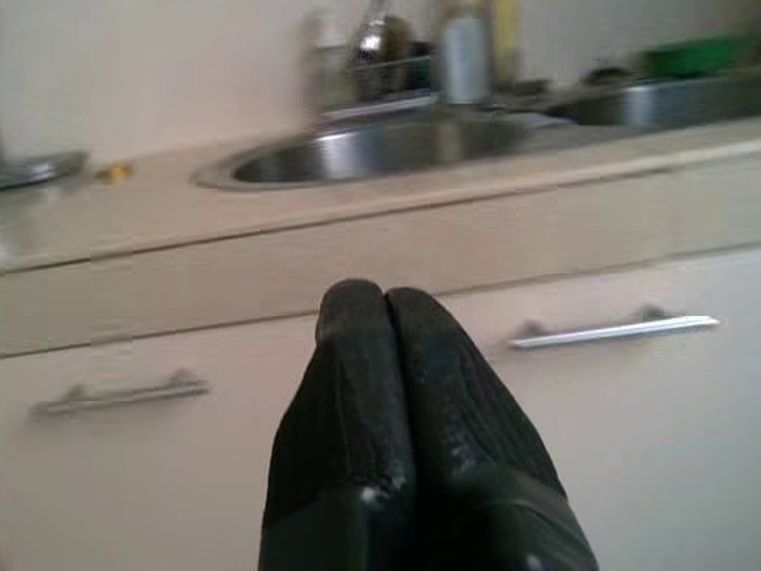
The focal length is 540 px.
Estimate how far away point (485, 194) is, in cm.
37.1
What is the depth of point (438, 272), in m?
0.39
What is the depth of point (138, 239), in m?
0.39
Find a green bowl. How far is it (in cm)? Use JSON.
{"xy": [697, 59], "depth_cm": 79.8}
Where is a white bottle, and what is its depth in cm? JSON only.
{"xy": [461, 43], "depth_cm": 80.6}
